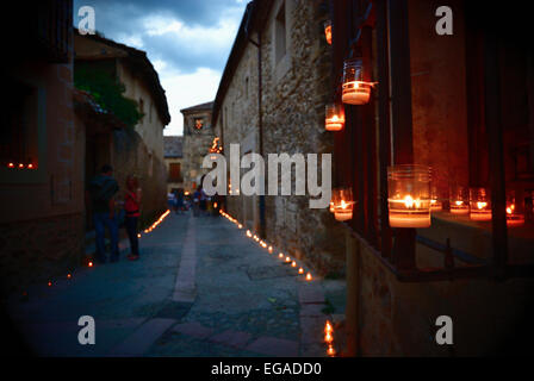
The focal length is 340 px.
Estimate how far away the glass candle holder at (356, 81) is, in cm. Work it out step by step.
Edges: (358, 58), (358, 105)
Real span ≈ 28.1 cm
Span in pixels = 105 − 58 = 47 px
Depth = focal length × real span ÷ span in pixels = 340 × 28.1 ÷ 47 = 203.3 cm
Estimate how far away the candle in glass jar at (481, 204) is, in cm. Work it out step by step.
Edges: (480, 187), (480, 220)
Real span ≈ 22.1 cm
Span in pixels = 220 − 187 = 33 px
Depth = focal length × real span ÷ span in pixels = 340 × 22.1 ÷ 33 = 227.7 cm
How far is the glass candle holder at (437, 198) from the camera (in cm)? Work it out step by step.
Edges: (434, 185), (437, 211)
Real span ≈ 22.5 cm
Span in pixels = √((437 − 434)² + (211 − 185)²) = 26 px
Depth = focal length × real span ÷ span in pixels = 340 × 22.5 ÷ 26 = 294.2 cm
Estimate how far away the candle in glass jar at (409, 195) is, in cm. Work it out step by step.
Edges: (409, 164), (409, 228)
Real span ≈ 25.1 cm
Span in pixels = 228 − 164 = 64 px
Depth = focal length × real span ÷ span in pixels = 340 × 25.1 ÷ 64 = 133.3 cm
